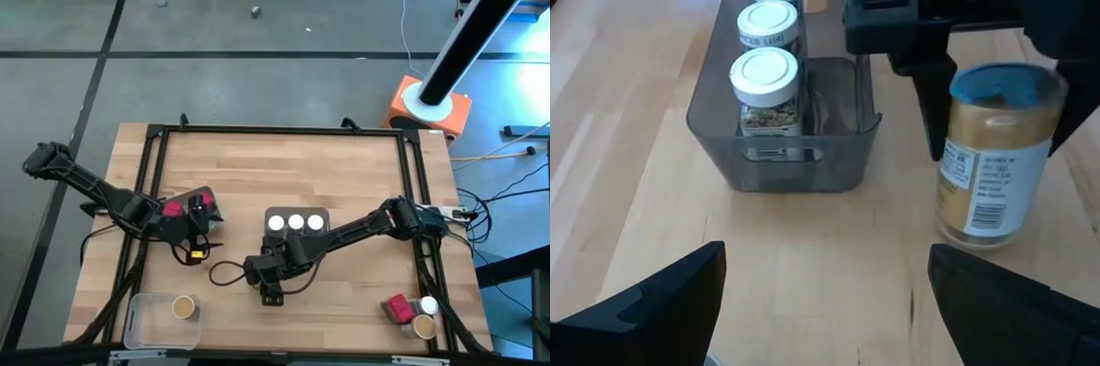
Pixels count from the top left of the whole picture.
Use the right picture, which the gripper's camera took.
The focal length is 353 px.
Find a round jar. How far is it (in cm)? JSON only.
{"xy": [992, 158], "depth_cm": 19.3}
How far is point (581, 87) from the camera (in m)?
0.414
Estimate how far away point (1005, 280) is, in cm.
7.8
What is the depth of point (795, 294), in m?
0.261
